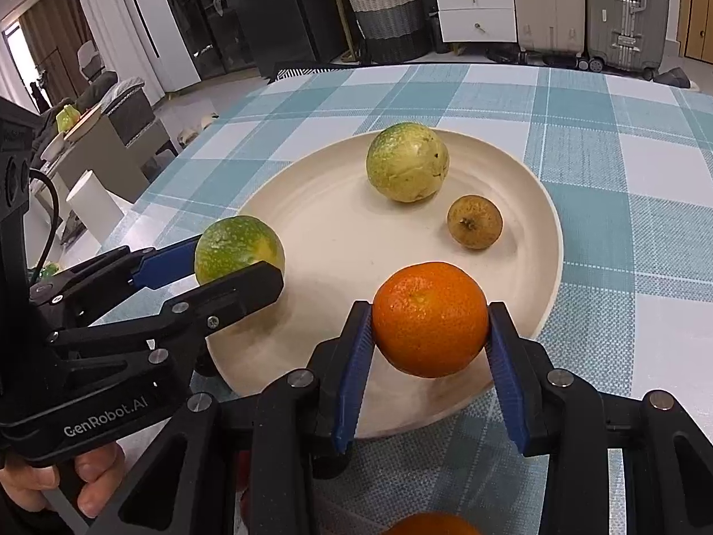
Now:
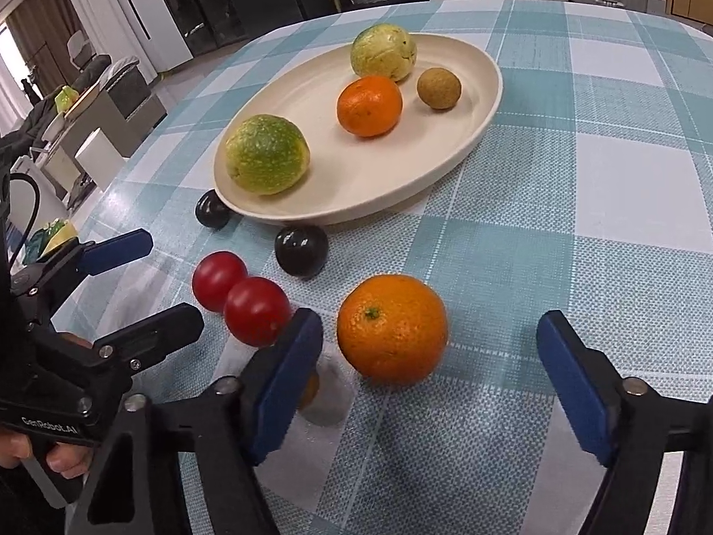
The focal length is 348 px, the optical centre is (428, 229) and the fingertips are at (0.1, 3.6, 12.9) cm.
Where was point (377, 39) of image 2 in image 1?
[402, 152]
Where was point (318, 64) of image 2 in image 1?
[325, 159]
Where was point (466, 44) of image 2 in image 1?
[506, 155]
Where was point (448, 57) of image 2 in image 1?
[483, 168]
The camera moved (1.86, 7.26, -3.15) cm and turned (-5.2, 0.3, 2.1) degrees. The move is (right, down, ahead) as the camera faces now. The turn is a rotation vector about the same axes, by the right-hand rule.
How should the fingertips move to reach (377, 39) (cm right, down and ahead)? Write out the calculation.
In image 1: (402, 152)
Lens distortion: too large to triangulate
Depth by eye ≈ 21.8 cm
Right of the camera ≈ -3.6 cm
Down from the camera ≈ -13.4 cm
From the fingertips = (right, down, depth) - fingertips = (-3.6, -13.4, 21.8) - (0.1, 3.6, 12.9) = (-3.7, -17.0, 8.9) cm
Between the fingers? no
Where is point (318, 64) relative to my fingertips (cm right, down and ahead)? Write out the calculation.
In image 1: (325, 159)
Lens distortion: too large to triangulate
Depth by eye ≈ 27.9 cm
Right of the camera ≈ -10.0 cm
Down from the camera ≈ -14.9 cm
From the fingertips = (right, down, depth) - fingertips = (-10.0, -14.9, 27.9) - (0.1, 3.6, 12.9) = (-10.1, -18.5, 15.0) cm
Between the fingers? no
